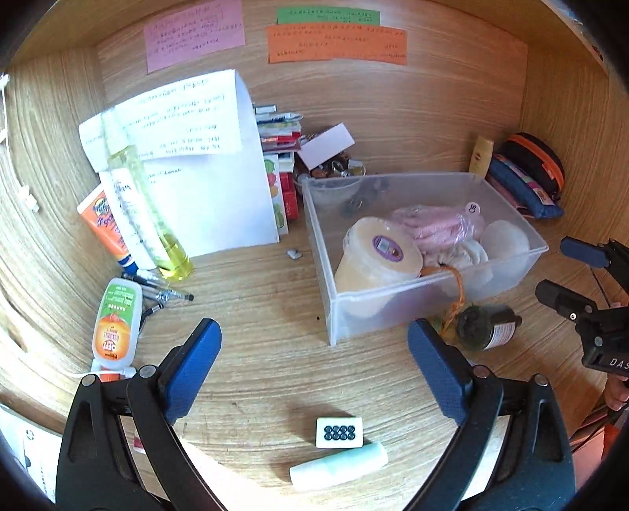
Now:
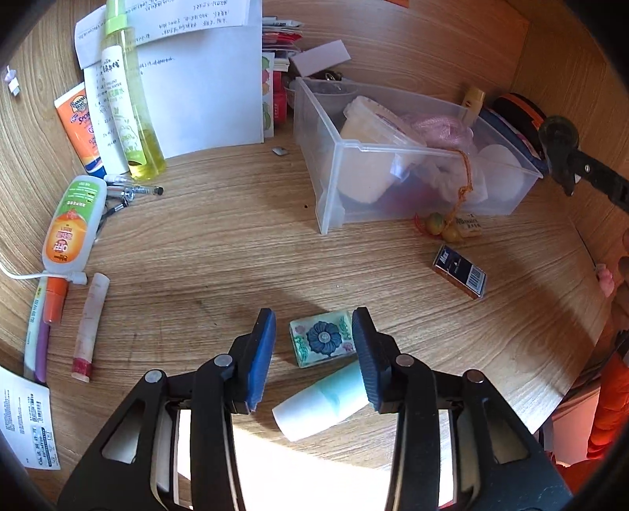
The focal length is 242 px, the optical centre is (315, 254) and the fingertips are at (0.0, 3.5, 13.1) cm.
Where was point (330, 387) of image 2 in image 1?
[331, 461]
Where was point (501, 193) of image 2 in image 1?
[507, 269]
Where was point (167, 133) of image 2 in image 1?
[189, 236]
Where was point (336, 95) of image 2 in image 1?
[343, 187]
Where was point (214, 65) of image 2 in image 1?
[220, 178]
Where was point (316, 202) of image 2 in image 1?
[325, 317]
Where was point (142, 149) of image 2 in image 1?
[168, 257]
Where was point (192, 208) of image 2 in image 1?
[221, 318]
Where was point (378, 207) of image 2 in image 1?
[380, 317]
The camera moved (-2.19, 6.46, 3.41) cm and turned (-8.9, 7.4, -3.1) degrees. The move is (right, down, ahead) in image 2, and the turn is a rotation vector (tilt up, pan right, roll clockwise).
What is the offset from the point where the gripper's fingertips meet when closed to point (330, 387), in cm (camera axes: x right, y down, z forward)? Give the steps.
Same point in image 1: (331, 461)
Lens distortion: large, but it has little effect on this depth
Without the rotation = (331, 461) rotated by (8.9, -7.4, 3.1) degrees = (291, 403)
Parallax in x = 291 − 330 = -39 px
Pixels from centre = 291 − 315 = -24 px
Depth = (focal length × move right − pixels from centre × move ahead) / parallax = (242 × (-2.19) − (-24) × 3.41) / (-39) = (-529.98 − (-81.84)) / (-39) = -448.14 / (-39) = 11.5 cm
Right of the camera ≈ 0.8 cm
Down from the camera ≈ 7.1 cm
Offset = (right, down, depth) − fingertips = (0.8, 7.1, 11.5) − (0.0, 3.5, 13.1) = (0.8, 3.6, -1.6) cm
Between the fingers? no
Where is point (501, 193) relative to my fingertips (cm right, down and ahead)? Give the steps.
Same point in image 1: (507, 269)
Lens distortion: too large to triangulate
Depth ≈ 18.8 cm
Right of the camera ≈ 19.0 cm
Down from the camera ≈ -6.2 cm
Offset = (right, down, depth) − fingertips = (19.0, -6.2, 18.8) − (0.0, 3.5, 13.1) = (19.0, -9.7, 5.7) cm
Between the fingers? no
